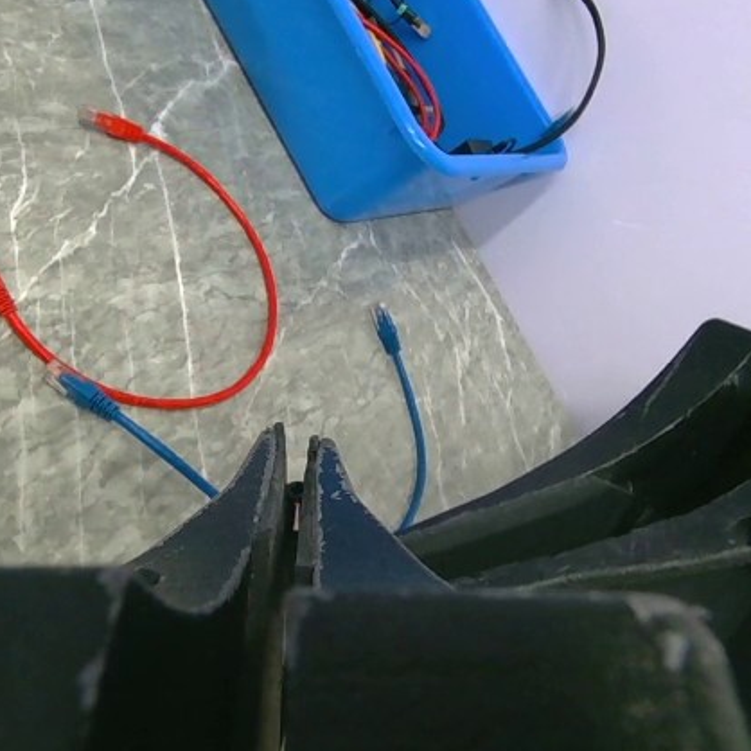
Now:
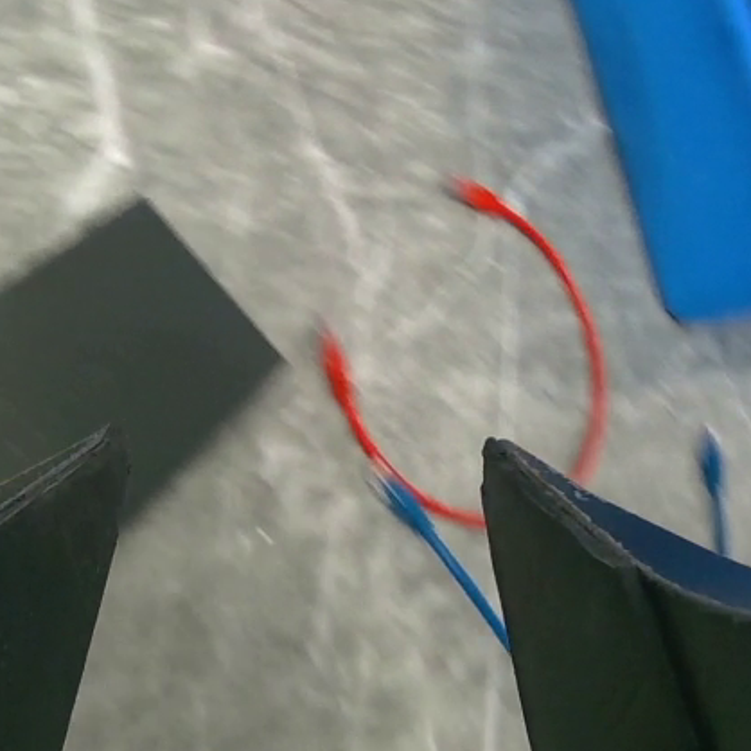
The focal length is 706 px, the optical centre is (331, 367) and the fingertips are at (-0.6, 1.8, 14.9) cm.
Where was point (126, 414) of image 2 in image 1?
out of view
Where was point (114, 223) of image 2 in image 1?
out of view
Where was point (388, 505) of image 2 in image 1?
[80, 405]
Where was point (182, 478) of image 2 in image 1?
out of view
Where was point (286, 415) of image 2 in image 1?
out of view
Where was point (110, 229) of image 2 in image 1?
out of view
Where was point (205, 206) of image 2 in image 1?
out of view
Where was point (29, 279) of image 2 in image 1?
out of view
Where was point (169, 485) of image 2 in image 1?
out of view
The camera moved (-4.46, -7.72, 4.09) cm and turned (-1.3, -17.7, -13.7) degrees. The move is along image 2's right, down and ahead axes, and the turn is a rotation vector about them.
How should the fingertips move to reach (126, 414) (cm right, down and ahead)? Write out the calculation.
Same point in image 1: out of view, so can't triangulate
Estimated depth ~ 27.3 cm
Right of the camera = (x - centre x) * depth / focal length = (126 - 331) * 27.3 / 706 = -7.9 cm
Down from the camera = (y - centre y) * depth / focal length = (414 - 367) * 27.3 / 706 = 1.8 cm
Offset = (right, down, depth) - fingertips = (-7.9, 1.8, 27.3) - (-0.6, 1.8, 14.9) = (-7.3, 0.0, 12.4) cm
Would closing now pinch that exact spot? no
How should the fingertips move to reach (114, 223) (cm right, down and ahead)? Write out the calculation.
Same point in image 1: out of view, so can't triangulate
Estimated depth ~ 29.1 cm
Right of the camera = (x - centre x) * depth / focal length = (114 - 331) * 29.1 / 706 = -8.9 cm
Down from the camera = (y - centre y) * depth / focal length = (223 - 367) * 29.1 / 706 = -5.9 cm
Offset = (right, down, depth) - fingertips = (-8.9, -5.9, 29.1) - (-0.6, 1.8, 14.9) = (-8.3, -7.7, 14.2) cm
Would closing now pinch that exact spot? no
